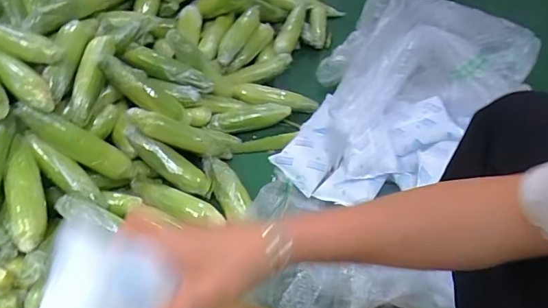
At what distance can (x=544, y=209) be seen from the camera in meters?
0.31

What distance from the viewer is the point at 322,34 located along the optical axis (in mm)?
1233

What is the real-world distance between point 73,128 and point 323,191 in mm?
499

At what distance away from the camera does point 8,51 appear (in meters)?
0.76

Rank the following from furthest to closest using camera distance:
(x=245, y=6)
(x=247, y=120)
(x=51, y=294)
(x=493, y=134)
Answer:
(x=245, y=6), (x=247, y=120), (x=493, y=134), (x=51, y=294)

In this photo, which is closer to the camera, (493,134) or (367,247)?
(367,247)

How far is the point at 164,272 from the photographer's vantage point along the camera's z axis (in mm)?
317

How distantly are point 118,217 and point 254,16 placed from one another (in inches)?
26.00

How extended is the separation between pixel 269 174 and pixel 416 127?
34.5cm

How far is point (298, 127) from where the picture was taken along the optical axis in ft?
3.34

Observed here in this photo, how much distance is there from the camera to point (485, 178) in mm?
366

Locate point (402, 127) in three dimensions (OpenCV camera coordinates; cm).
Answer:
(27.5, -5.6, 87.5)

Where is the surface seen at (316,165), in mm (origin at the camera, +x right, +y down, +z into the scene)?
(92, 25, 889)

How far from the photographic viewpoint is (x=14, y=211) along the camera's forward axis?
69.2 cm

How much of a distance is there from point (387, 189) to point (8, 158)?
0.71 m

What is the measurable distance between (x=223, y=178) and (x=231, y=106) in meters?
0.25

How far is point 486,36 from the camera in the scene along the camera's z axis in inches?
37.71

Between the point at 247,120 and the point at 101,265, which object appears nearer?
the point at 101,265

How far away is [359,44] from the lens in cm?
103.3

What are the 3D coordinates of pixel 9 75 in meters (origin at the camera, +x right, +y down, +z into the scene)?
(-0.472, -0.141, 0.731)

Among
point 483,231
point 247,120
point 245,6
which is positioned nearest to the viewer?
point 483,231

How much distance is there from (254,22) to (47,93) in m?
0.60

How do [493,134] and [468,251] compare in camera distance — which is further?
[493,134]
